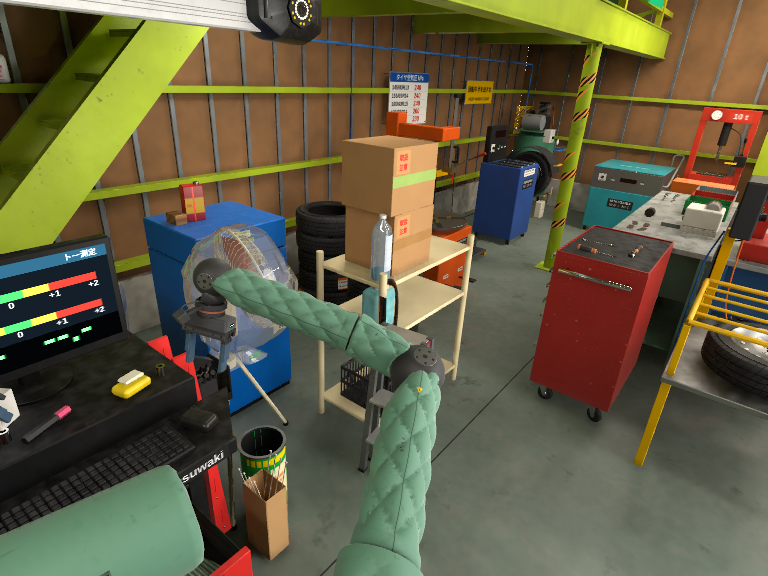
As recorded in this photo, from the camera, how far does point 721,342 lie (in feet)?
7.421

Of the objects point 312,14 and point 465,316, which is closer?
point 312,14

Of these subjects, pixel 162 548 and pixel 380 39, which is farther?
pixel 380 39

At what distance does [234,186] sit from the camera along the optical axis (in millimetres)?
3754

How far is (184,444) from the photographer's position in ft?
4.044

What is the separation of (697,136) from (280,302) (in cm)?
634.9

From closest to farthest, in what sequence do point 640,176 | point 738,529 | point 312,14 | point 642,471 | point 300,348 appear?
point 312,14 → point 738,529 → point 642,471 → point 300,348 → point 640,176

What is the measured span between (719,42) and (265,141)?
5579 millimetres

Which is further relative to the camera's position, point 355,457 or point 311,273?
point 311,273

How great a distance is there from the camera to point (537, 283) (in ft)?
15.119

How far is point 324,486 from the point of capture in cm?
224.5

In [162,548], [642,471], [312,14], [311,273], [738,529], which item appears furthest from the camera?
[311,273]

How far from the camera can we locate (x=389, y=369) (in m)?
1.021

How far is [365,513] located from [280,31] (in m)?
1.786

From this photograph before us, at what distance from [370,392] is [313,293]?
1810 mm

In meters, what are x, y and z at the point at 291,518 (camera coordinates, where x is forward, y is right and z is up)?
(2.077, -0.405, -1.010)

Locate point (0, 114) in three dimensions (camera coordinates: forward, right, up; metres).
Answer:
(2.503, -2.025, 0.916)

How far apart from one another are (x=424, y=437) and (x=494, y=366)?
251.6 centimetres

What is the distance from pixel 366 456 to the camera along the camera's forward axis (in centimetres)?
231.0

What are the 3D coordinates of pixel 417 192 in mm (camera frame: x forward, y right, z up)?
(2199, 155, 443)

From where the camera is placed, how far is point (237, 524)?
2037 mm

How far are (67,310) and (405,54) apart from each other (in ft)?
14.765

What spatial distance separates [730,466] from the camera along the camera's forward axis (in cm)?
249.0
